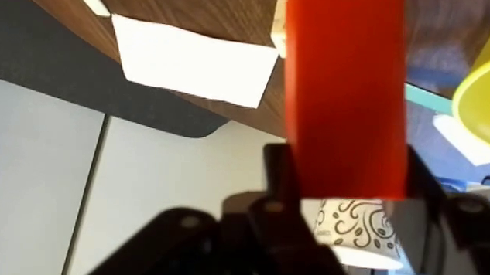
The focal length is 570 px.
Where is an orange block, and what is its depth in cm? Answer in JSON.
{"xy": [345, 39], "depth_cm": 15.3}
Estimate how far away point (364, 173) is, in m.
0.150
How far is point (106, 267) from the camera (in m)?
0.104
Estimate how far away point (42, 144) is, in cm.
164.5
